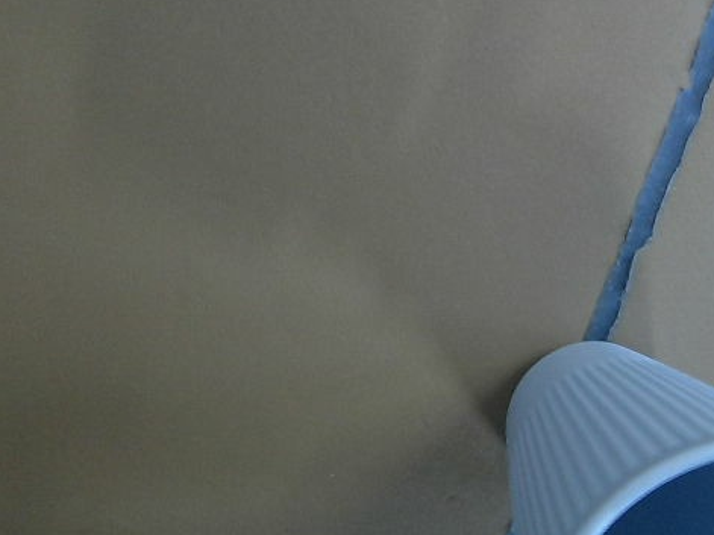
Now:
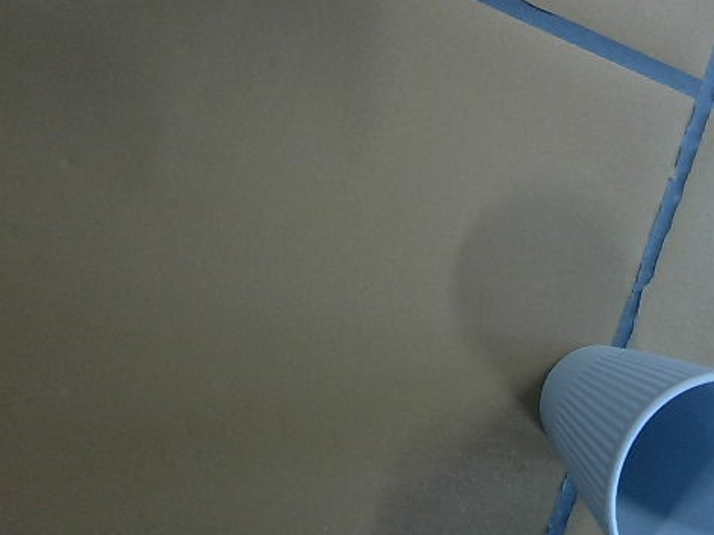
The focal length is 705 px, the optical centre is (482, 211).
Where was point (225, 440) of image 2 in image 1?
[32, 445]
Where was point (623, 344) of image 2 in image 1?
[604, 334]
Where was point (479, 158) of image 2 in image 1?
[381, 58]
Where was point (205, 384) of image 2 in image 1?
[1, 371]
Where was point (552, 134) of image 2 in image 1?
[494, 21]
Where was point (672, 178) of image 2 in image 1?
[684, 87]
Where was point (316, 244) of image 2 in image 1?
[142, 183]
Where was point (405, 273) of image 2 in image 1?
[274, 225]
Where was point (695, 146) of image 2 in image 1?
out of view
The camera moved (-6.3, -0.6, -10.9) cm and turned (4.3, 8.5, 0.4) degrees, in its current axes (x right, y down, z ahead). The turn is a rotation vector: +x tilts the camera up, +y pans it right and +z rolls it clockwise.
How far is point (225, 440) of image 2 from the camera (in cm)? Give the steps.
Match in image 1: (32, 445)
Lens distortion: small
With the camera's turn undone = (32, 445) rotated by (-4.3, -8.5, -0.4) degrees = (-148, 542)
Shift in x = -148 - 225 = -373 px
Pixels from centre = -148 - 482 = -630 px
Depth = (focal length * move right - pixels from centre * move ahead) / shift = (705 * (-6.3) - (-630) * (-10.9)) / (-373) = (-4441.5 - 6867) / (-373) = -11308.5 / (-373) = 30.3 cm
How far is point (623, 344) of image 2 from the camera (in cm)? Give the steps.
Match in image 1: (604, 334)
Lens distortion: small
With the camera's turn undone = (604, 334) rotated by (-4.3, -8.5, -0.4) degrees = (500, 387)
Shift in x = 500 - 623 = -123 px
Pixels from centre = 500 - 482 = 18 px
Depth = (focal length * move right - pixels from centre * move ahead) / shift = (705 * (-6.3) - 18 * (-10.9)) / (-123) = (-4441.5 - (-196.2)) / (-123) = -4245.3 / (-123) = 34.5 cm
